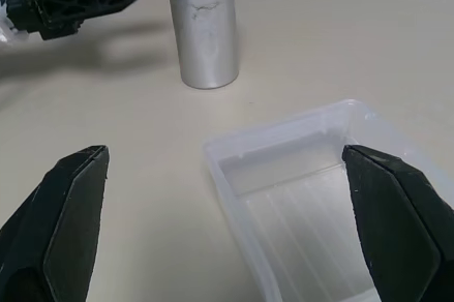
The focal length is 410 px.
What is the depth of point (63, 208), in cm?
8.8
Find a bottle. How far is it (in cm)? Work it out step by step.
Position in the image: (204, 17)
Opposite edges: (172, 17), (235, 10)
Apparent size = √((235 − 172)² + (17 − 10)²) = 63 px
Real size ≈ 5.0 cm
Depth = focal length × real size ÷ apparent size = 410 × 5.0 ÷ 63 = 32.5 cm
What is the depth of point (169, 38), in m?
0.451
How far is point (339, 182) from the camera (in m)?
0.261
